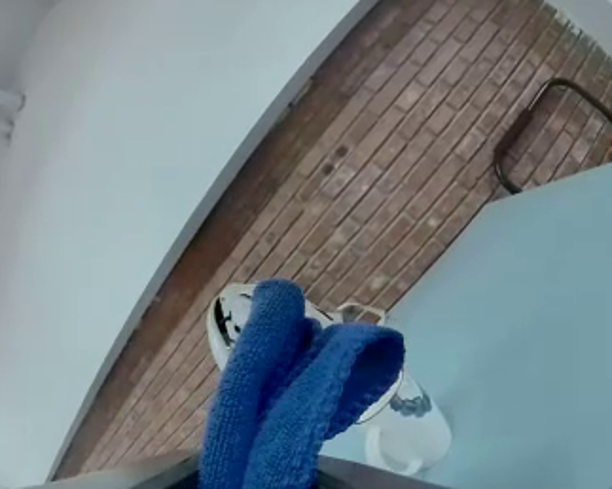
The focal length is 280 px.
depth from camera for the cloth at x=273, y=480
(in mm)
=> That's 65 millimetres.
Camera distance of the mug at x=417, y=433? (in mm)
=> That's 236 millimetres.
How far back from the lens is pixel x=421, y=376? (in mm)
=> 423 millimetres.
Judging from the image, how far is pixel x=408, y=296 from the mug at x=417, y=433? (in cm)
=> They're about 64.3 centimetres apart.
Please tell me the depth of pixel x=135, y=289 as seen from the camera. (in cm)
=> It's 91.4 centimetres away.
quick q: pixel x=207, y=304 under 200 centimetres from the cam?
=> yes
